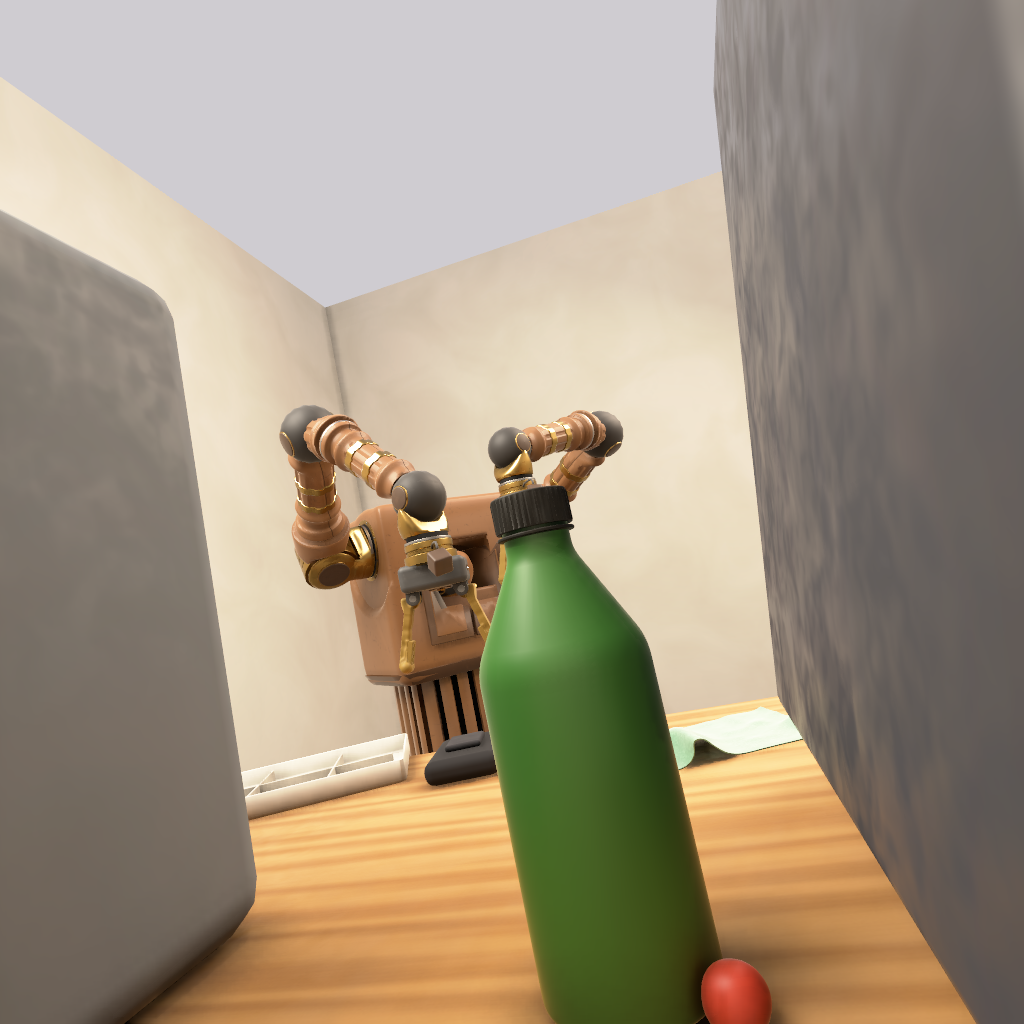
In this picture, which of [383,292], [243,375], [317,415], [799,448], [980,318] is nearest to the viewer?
[980,318]

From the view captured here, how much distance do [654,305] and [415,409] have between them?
3.929 ft

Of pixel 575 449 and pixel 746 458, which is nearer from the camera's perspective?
pixel 575 449

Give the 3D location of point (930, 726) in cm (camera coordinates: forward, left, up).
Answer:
(18.0, -11.3, -5.8)

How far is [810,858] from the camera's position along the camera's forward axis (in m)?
0.41

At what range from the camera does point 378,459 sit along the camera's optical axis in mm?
919

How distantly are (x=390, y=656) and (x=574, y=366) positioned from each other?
2.04 metres

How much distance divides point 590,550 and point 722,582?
22.36 inches

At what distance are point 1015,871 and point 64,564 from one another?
0.44m

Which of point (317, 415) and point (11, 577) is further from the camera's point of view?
point (317, 415)

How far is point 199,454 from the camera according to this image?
2.19 m

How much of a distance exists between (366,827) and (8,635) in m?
0.43

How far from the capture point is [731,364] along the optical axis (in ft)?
9.34

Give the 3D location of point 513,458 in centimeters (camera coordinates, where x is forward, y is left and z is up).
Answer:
(108.7, -0.2, 8.7)

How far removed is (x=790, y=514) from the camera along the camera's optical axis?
0.40 meters

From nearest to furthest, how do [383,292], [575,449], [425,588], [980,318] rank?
[980,318] → [425,588] → [575,449] → [383,292]

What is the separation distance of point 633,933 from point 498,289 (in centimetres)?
311.9

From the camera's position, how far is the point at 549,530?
325 mm

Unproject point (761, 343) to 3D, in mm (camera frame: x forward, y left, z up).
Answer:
(455, -170, 115)

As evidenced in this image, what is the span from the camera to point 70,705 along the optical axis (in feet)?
1.21

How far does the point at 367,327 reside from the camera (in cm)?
330.5

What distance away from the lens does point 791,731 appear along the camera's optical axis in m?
0.69

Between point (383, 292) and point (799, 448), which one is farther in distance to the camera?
point (383, 292)
